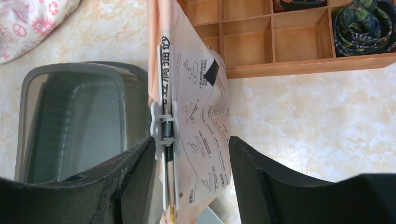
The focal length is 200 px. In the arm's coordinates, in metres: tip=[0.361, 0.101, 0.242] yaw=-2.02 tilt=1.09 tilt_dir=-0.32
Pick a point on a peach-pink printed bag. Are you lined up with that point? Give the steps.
Peach-pink printed bag: at (199, 93)
Spot straight below the gripper: (214, 146)
Gap right in the image ≈ -0.012 m
Gap up in the image ≈ 0.060 m
Image right, in the arm's axes = (cos(yaw), sin(yaw)) = (cos(-2.02), sin(-2.02)) = (-0.434, -0.901)
Image up, in the arm's axes = (-sin(yaw), cos(yaw)) = (0.901, -0.434)
Move = gap right × image right + gap up × image up = -0.012 × (-0.434, -0.901) + 0.060 × (0.901, -0.434) = (0.059, -0.015) m
Goal = tip + move = (0.361, 0.101) + (0.059, -0.015) = (0.420, 0.086) m
Distance to move = √(0.059² + (-0.015)²) = 0.061 m
Lined up (within 0.02 m)? 0.061 ≥ 0.02, so no
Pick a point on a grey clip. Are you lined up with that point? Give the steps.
Grey clip: at (165, 133)
Spot straight below the gripper: (214, 146)
Gap right in the image ≈ -0.026 m
Gap up in the image ≈ 0.008 m
Image right, in the arm's axes = (cos(yaw), sin(yaw)) = (cos(-2.02), sin(-2.02)) = (-0.434, -0.901)
Image up, in the arm's axes = (-sin(yaw), cos(yaw)) = (0.901, -0.434)
Move = gap right × image right + gap up × image up = -0.026 × (-0.434, -0.901) + 0.008 × (0.901, -0.434) = (0.018, 0.020) m
Goal = tip + move = (0.361, 0.101) + (0.018, 0.020) = (0.379, 0.121) m
Distance to move = √(0.018² + 0.020²) = 0.027 m
Lined up (within 0.02 m)? 0.027 ≥ 0.02, so no
